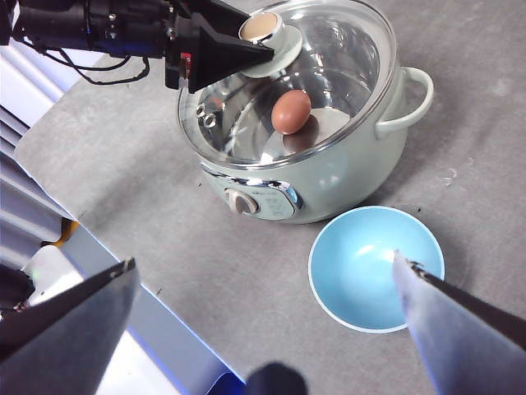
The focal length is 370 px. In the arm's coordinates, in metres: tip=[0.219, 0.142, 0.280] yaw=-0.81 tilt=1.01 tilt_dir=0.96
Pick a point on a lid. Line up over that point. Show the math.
Lid: at (343, 65)
Where the gripper would land: (354, 385)
Gap right in the image ~ 0.038 m, after correcting for the viewing angle (in raw pixels, the point is left of the landing spot)
Gap up in the image ~ 0.314 m
Image right, in the arm's axes = (cos(yaw), sin(yaw)) = (cos(-0.81), sin(-0.81)) = (0.689, -0.724)
Image up, in the arm's axes = (-sin(yaw), cos(yaw)) = (0.724, 0.689)
Move = gap right * image right + gap up * image up = 0.038 * (0.689, -0.724) + 0.314 * (0.724, 0.689) = (0.254, 0.189) m
Target = tip + move = (0.219, 0.142) + (0.254, 0.189) = (0.473, 0.331) m
Length of the move = sqrt(0.254**2 + 0.189**2) = 0.317 m
Lined up before moving (within 0.02 m)? 0.317 >= 0.02, so no
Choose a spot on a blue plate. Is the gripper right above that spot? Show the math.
Blue plate: at (351, 257)
Where the gripper would land: (354, 385)
Gap right in the image ~ 0.014 m
Gap up in the image ~ 0.118 m
Image right, in the arm's axes = (cos(yaw), sin(yaw)) = (cos(-0.81), sin(-0.81)) = (0.689, -0.724)
Image up, in the arm's axes = (-sin(yaw), cos(yaw)) = (0.724, 0.689)
Move = gap right * image right + gap up * image up = 0.014 * (0.689, -0.724) + 0.118 * (0.724, 0.689) = (0.095, 0.071) m
Target = tip + move = (0.219, 0.142) + (0.095, 0.071) = (0.314, 0.213) m
Length of the move = sqrt(0.095**2 + 0.071**2) = 0.119 m
Lined up (within 0.02 m)? 0.119 >= 0.02, so no
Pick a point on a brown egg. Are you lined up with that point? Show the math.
Brown egg: at (291, 111)
Where the gripper would land: (354, 385)
Gap right in the image ~ -0.028 m
Gap up in the image ~ 0.270 m
Image right, in the arm's axes = (cos(yaw), sin(yaw)) = (cos(-0.81), sin(-0.81)) = (0.689, -0.724)
Image up, in the arm's axes = (-sin(yaw), cos(yaw)) = (0.724, 0.689)
Move = gap right * image right + gap up * image up = -0.028 * (0.689, -0.724) + 0.270 * (0.724, 0.689) = (0.176, 0.206) m
Target = tip + move = (0.219, 0.142) + (0.176, 0.206) = (0.395, 0.348) m
Length of the move = sqrt(0.176**2 + 0.206**2) = 0.271 m
Lined up (within 0.02 m)? 0.271 >= 0.02, so no
